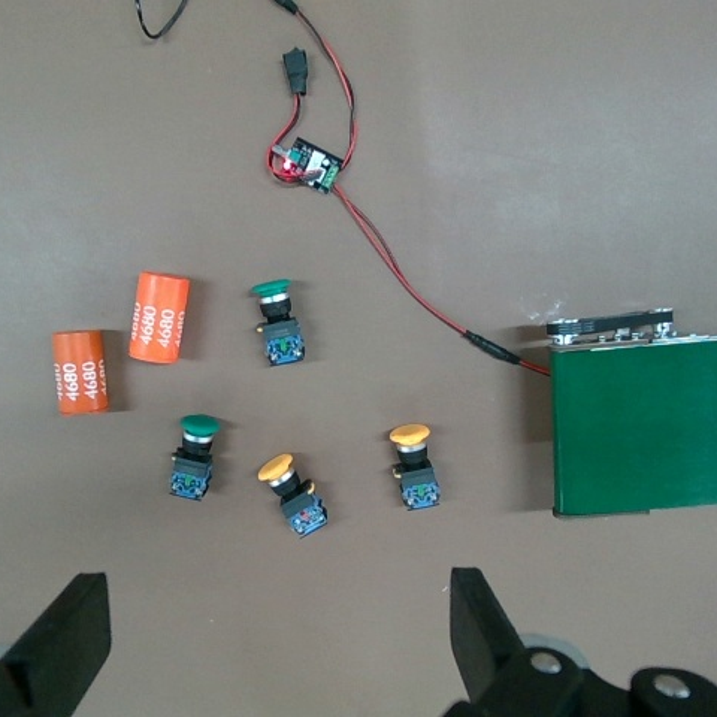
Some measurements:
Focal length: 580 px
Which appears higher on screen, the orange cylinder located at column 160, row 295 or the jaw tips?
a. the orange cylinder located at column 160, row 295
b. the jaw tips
a
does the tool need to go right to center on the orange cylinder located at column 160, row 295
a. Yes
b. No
b
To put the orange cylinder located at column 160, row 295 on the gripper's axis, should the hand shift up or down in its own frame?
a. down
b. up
b
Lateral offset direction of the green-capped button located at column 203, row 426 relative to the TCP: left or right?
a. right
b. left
b
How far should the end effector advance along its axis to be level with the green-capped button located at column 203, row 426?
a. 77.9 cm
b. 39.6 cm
b
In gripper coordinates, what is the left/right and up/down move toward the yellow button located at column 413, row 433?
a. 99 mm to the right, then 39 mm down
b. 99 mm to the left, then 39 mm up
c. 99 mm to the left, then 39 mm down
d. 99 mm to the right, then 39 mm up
a
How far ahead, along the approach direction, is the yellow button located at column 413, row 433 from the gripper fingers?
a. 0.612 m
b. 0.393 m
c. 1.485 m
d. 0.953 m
b
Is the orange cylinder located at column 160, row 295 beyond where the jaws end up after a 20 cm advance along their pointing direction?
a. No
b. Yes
b
